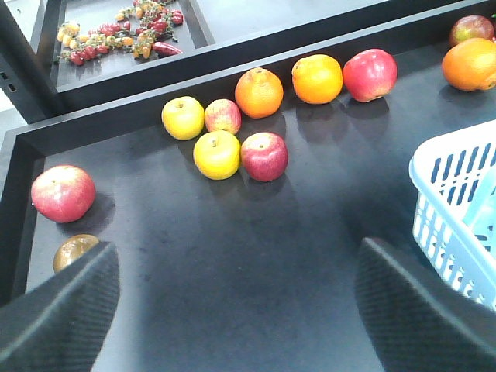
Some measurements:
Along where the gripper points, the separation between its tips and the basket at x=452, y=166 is 33 centimeters.
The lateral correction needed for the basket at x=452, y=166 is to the right.
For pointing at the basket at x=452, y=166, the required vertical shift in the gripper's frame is down.
